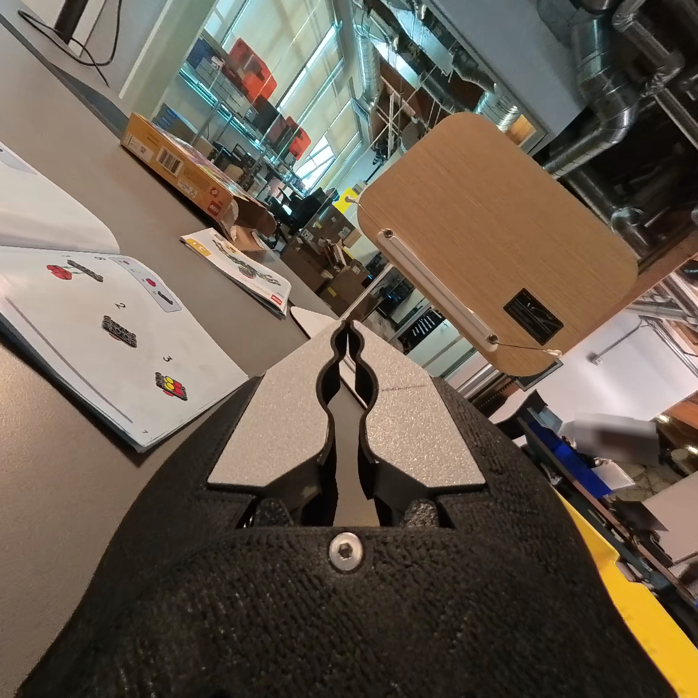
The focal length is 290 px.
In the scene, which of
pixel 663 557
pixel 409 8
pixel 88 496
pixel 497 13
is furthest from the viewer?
pixel 409 8

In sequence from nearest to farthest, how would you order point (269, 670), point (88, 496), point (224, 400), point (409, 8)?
1. point (269, 670)
2. point (88, 496)
3. point (224, 400)
4. point (409, 8)

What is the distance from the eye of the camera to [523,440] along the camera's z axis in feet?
10.322

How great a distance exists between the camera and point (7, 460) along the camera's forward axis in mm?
101

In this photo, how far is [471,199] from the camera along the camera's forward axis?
40.0 centimetres

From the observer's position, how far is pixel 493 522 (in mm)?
58

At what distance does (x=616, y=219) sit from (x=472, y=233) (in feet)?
10.456

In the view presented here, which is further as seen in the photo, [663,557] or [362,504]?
[663,557]

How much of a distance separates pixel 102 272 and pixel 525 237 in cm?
45.5

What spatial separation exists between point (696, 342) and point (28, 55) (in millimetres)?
5447

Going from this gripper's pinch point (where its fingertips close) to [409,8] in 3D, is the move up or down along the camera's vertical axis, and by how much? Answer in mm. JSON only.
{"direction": "up", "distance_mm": 3215}

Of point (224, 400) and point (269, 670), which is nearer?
point (269, 670)

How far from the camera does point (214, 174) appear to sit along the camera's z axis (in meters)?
0.423

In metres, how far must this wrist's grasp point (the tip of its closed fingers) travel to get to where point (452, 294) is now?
0.258

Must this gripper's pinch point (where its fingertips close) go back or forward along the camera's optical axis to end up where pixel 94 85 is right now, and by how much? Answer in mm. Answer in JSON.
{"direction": "forward", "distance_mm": 343}

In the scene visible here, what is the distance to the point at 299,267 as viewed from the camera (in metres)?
2.870

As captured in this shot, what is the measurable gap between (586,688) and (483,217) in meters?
0.449

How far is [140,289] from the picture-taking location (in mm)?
199

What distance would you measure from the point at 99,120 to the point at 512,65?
116.55 inches

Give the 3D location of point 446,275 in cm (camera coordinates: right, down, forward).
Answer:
(13.1, -9.9, 39.3)

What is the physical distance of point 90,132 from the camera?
347 mm

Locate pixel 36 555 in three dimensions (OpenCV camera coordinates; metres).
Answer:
(-0.097, 0.064, 0.091)

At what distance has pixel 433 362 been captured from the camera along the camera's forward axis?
445.4 cm

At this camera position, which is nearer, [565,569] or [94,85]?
[565,569]

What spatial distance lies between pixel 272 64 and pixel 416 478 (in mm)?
5706

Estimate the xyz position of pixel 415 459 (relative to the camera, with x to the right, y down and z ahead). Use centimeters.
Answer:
(1.6, 2.6, 7.0)

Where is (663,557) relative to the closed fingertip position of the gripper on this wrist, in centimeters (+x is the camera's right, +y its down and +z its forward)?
(205.6, 137.3, 176.0)
